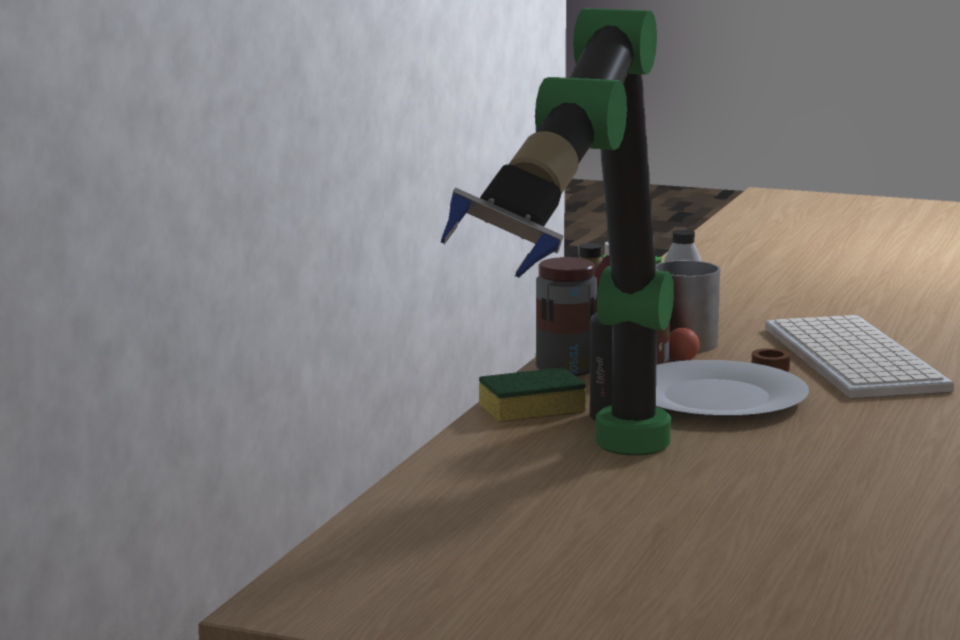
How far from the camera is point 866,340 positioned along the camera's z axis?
2350mm

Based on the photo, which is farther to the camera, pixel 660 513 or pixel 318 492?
pixel 318 492

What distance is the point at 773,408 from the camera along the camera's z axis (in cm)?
210.1

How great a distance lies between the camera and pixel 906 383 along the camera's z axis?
2187 mm

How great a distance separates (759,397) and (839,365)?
138mm

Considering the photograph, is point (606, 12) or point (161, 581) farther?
point (161, 581)

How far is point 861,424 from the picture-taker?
2087 mm

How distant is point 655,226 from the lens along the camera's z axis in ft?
20.693

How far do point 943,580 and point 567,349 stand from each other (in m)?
0.684

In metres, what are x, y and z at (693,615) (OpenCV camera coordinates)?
(0.184, 0.255, 1.601)

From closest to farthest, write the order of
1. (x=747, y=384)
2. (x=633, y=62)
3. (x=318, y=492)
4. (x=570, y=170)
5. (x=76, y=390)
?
(x=570, y=170)
(x=633, y=62)
(x=76, y=390)
(x=747, y=384)
(x=318, y=492)

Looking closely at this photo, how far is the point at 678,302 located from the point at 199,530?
2.180ft

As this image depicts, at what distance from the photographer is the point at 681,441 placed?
2.035m

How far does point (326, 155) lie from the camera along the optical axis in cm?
254.8

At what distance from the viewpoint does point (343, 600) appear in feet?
5.363

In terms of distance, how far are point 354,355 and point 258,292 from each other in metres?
0.326

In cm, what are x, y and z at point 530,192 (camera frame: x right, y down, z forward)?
(4.3, -10.7, 156.3)
